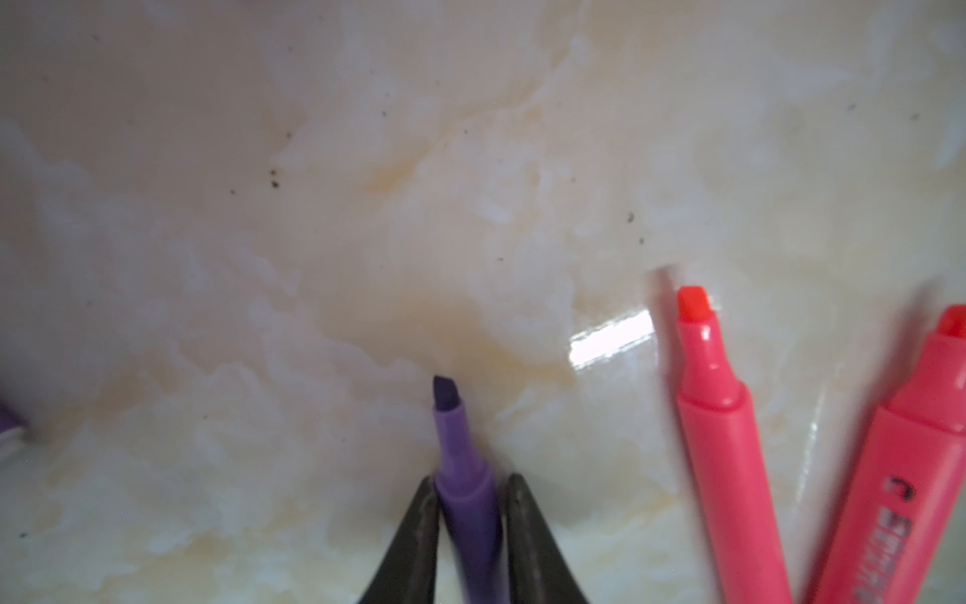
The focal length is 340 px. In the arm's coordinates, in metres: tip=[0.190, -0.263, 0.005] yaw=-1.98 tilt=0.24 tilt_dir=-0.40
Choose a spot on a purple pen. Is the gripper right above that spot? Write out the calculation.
Purple pen: pixel (464, 476)
Spot straight below the gripper: (472, 491)
Error right in the image ≈ -0.002 m
Error up in the image ≈ 0.014 m
Image right, in the arm's axes = (cos(yaw), sin(yaw)) = (cos(-1.98), sin(-1.98)) = (-0.398, -0.917)
Image up, in the arm's axes = (-sin(yaw), cos(yaw)) = (0.917, -0.398)
Move = error right · image right + error up · image up = -0.002 · (-0.398, -0.917) + 0.014 · (0.917, -0.398) = (0.014, -0.004) m
New position = tip + move = (0.190, -0.263) + (0.014, -0.004) = (0.204, -0.267) m
Length of the move = √(0.014² + (-0.004)²) = 0.015 m
Lined up (within 0.02 m)? 0.015 < 0.02, so yes
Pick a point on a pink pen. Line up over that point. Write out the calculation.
Pink pen: pixel (716, 405)
Spot straight below the gripper: (472, 491)
Error right in the image ≈ 0.053 m
Error up in the image ≈ 0.033 m
Image right, in the arm's axes = (cos(yaw), sin(yaw)) = (cos(-1.98), sin(-1.98)) = (-0.398, -0.917)
Image up, in the arm's axes = (-sin(yaw), cos(yaw)) = (0.917, -0.398)
Move = error right · image right + error up · image up = 0.053 · (-0.398, -0.917) + 0.033 · (0.917, -0.398) = (0.009, -0.062) m
New position = tip + move = (0.190, -0.263) + (0.009, -0.062) = (0.199, -0.325) m
Length of the move = √(0.009² + (-0.062)²) = 0.063 m
Lined up already (within 0.02 m)? 0.063 ≥ 0.02, so no
